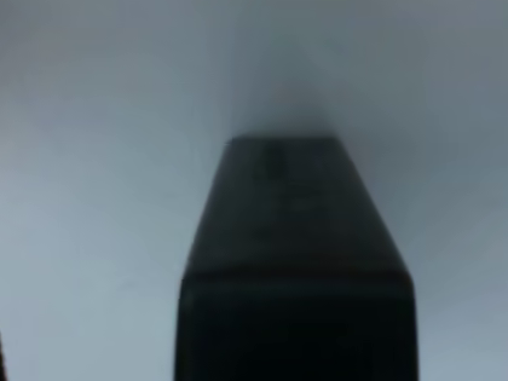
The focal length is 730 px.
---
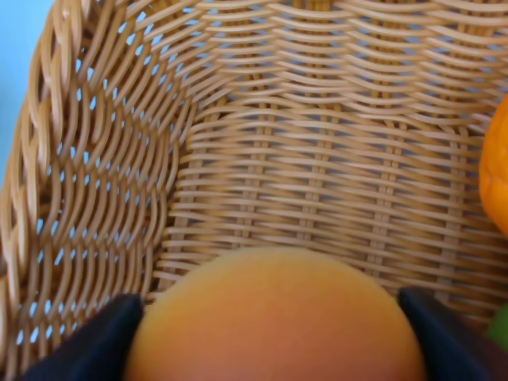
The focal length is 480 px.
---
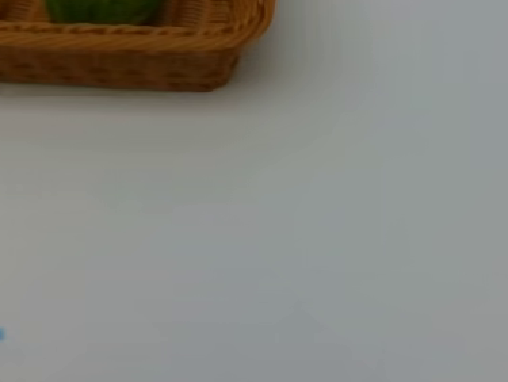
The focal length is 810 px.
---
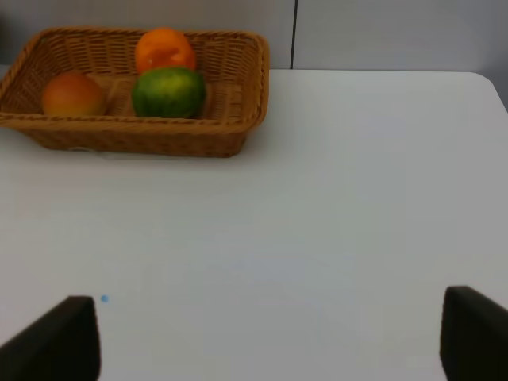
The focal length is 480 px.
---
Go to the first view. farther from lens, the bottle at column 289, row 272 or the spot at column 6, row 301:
the spot at column 6, row 301
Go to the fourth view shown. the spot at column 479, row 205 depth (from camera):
489 mm
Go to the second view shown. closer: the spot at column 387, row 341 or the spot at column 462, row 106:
the spot at column 387, row 341
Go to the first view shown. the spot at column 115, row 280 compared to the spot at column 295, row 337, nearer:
the spot at column 295, row 337
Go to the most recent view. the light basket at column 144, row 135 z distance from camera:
504 mm
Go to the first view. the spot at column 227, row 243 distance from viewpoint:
112 mm
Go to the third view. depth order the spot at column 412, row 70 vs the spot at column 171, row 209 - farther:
the spot at column 412, row 70
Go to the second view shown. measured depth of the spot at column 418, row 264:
195 mm
